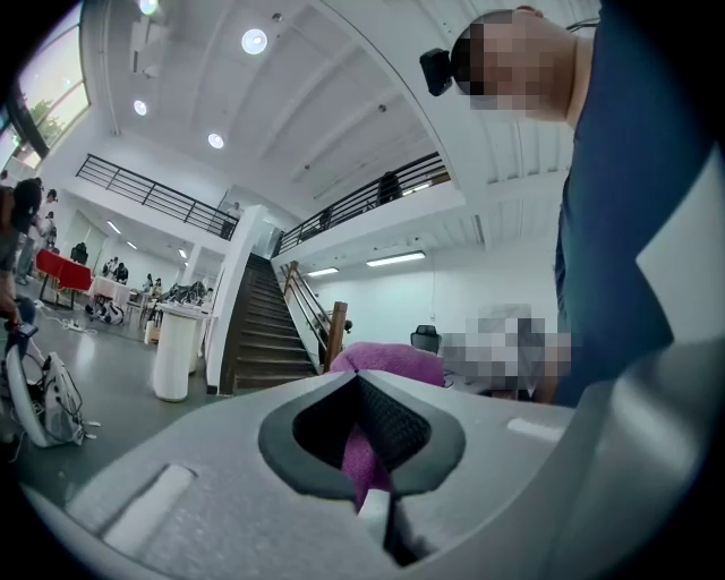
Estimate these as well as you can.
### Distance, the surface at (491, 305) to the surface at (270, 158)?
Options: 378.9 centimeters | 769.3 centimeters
769.3 centimeters

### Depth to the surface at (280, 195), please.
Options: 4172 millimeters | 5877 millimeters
5877 millimeters

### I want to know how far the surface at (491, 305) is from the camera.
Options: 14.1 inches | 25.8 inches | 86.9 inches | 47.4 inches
86.9 inches

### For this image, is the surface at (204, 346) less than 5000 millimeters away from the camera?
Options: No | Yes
Yes

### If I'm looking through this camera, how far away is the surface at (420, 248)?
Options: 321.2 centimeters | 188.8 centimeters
321.2 centimeters

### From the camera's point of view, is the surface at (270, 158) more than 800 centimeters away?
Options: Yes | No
No

